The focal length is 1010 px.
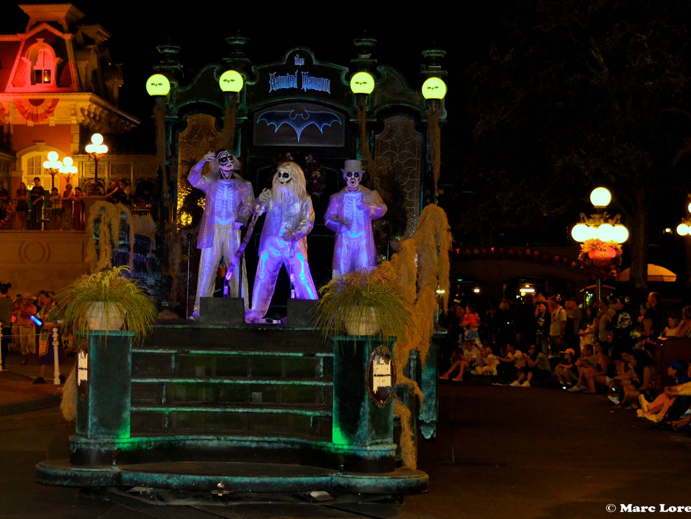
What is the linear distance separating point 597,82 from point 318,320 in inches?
696

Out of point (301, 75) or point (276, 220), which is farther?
point (301, 75)

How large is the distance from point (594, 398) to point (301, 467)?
10.4 m

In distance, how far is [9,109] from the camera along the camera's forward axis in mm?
38414

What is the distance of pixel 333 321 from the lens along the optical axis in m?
9.12

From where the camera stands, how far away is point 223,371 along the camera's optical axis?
9763mm

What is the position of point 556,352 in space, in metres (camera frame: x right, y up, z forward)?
(4.51, -1.99, 21.63)

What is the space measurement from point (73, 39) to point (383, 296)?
32.7 metres

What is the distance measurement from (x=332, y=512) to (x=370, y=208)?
17.3 ft

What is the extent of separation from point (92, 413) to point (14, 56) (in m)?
32.9

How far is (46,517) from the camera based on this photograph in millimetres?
7957

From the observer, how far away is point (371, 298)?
901cm

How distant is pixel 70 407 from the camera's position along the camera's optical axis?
10399mm

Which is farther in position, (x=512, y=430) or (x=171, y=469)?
(x=512, y=430)

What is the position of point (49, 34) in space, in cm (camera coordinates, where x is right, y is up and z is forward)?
(-1136, 861, 3856)

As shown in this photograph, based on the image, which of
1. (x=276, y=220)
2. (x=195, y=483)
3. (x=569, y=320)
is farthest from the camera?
(x=569, y=320)

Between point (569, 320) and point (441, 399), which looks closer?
point (441, 399)

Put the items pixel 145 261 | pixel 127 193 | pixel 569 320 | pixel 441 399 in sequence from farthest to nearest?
pixel 127 193, pixel 569 320, pixel 441 399, pixel 145 261

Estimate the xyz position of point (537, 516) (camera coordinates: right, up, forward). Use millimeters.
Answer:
(1580, -2111, 8356)

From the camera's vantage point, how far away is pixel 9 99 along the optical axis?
1501 inches

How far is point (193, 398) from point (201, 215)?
6125mm

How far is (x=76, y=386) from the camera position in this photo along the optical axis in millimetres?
9435

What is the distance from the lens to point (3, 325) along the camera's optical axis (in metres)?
21.4
